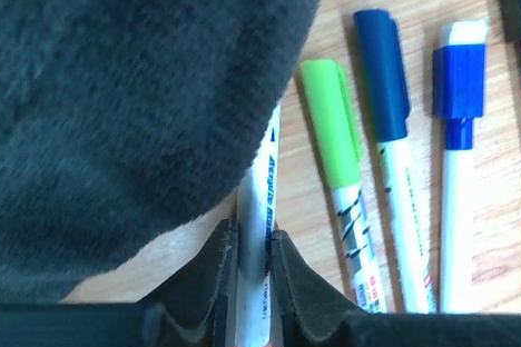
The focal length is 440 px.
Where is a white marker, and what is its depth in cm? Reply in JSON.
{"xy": [256, 190], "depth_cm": 13.8}
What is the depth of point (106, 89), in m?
0.06
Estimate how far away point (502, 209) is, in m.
0.15
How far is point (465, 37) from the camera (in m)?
0.13
